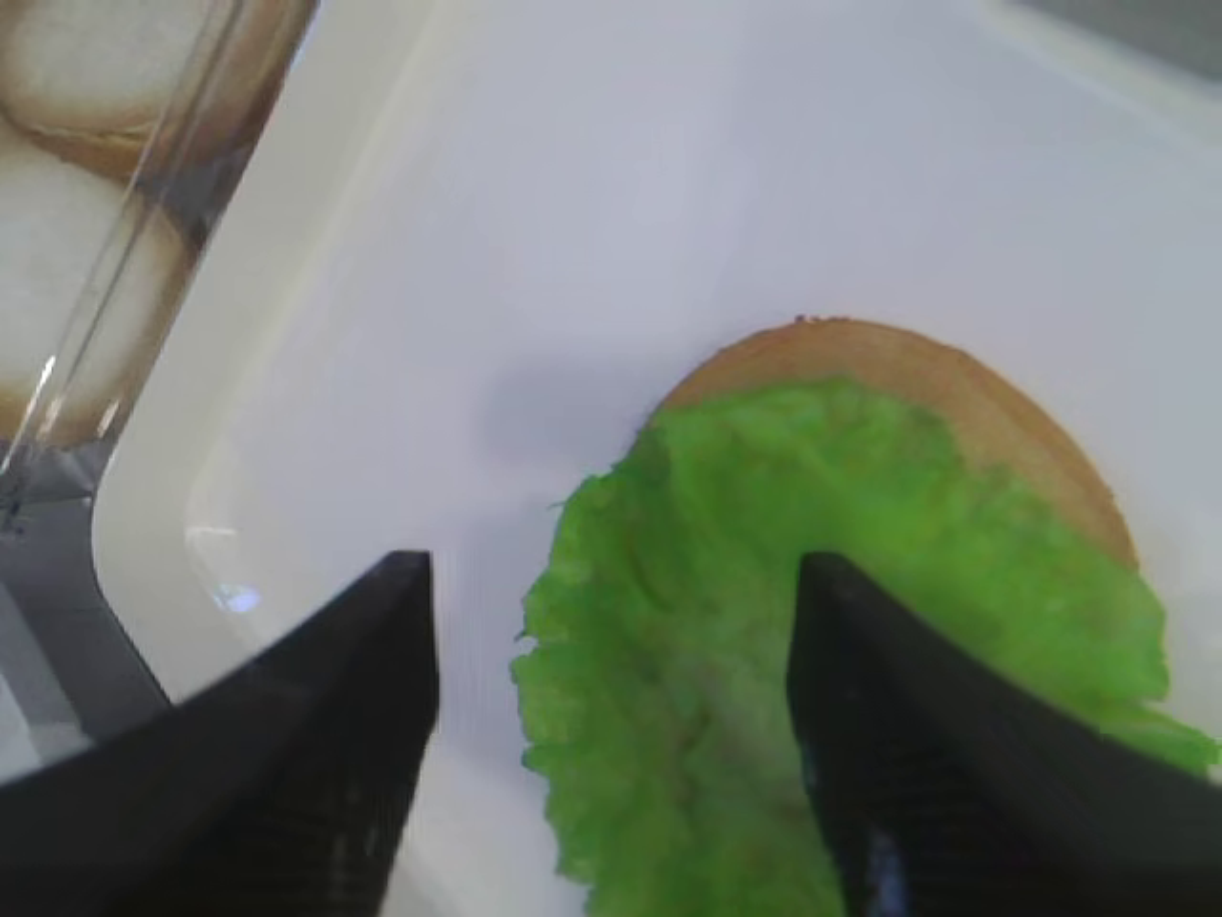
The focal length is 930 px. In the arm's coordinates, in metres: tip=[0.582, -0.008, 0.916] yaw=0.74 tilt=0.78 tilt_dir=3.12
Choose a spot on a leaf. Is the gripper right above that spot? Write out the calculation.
Leaf: pixel (730, 593)
Where the gripper would land: (781, 604)
Offset right in the picture ≈ -0.010 m
Offset up in the picture ≈ 0.001 m
Picture right, in the arm's axes = (cos(yaw), sin(yaw)) = (cos(0.74), sin(0.74)) = (0.738, 0.674)
Picture up, in the arm's axes = (-sin(yaw), cos(yaw)) = (-0.674, 0.738)
Move = offset right × picture right + offset up × picture up = -0.010 × (0.738, 0.674) + 0.001 × (-0.674, 0.738) = (-0.008, -0.006) m
Goal = tip + move = (0.582, -0.008) + (-0.008, -0.006) = (0.574, -0.014) m
Length of the move = √((-0.008)² + (-0.006)²) = 0.010 m
Lined up (within 0.02 m)? 0.010 < 0.02, so yes
